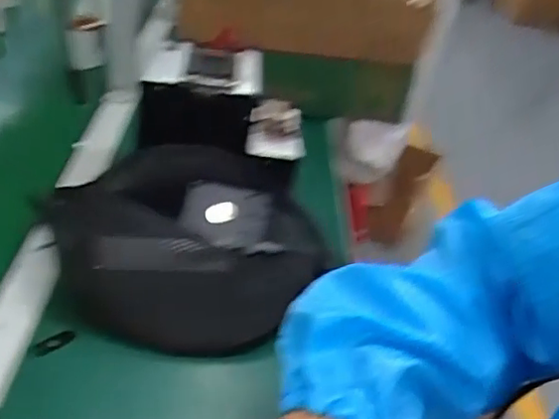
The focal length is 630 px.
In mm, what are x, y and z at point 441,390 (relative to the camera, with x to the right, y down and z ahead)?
(92, 106, 376)

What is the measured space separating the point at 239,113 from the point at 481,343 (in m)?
0.37

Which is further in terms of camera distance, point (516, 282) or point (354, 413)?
point (516, 282)

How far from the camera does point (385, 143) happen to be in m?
1.42

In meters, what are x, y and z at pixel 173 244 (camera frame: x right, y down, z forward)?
(-0.096, 0.031, 0.551)

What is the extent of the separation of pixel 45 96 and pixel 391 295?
853mm

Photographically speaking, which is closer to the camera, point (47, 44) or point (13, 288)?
point (13, 288)

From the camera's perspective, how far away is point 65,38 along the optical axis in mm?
1003

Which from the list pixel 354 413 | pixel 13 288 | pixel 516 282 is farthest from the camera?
pixel 13 288

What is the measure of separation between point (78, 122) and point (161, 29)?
0.28 meters

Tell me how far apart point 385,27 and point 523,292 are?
61.7cm

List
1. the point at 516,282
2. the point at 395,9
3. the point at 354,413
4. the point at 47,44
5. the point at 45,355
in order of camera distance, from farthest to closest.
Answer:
the point at 47,44 → the point at 395,9 → the point at 45,355 → the point at 516,282 → the point at 354,413

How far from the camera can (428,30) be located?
0.96m

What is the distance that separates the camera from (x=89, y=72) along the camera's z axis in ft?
3.46

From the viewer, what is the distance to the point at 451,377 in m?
0.37

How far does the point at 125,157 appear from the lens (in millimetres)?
646

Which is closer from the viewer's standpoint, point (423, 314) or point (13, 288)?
point (423, 314)

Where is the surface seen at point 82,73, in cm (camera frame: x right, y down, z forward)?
(-34.0, -23.3, 105.2)

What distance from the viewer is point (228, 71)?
0.73m

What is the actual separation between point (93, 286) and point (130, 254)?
4.3cm

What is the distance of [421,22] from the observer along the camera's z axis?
93.6 centimetres

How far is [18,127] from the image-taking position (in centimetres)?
105.9

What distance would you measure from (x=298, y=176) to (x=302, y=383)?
13.11 inches
